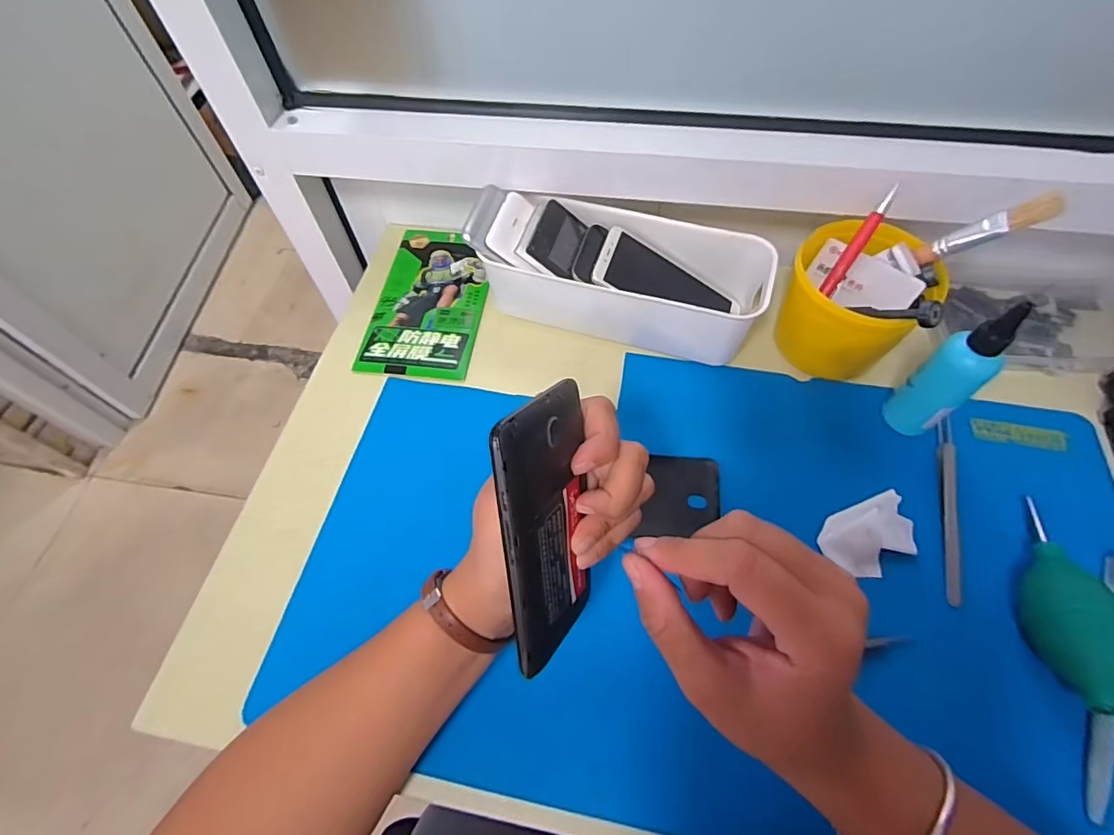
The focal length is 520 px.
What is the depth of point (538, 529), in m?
0.256
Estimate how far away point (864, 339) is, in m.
0.397
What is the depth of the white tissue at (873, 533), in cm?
38.6
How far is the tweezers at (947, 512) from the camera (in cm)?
39.0
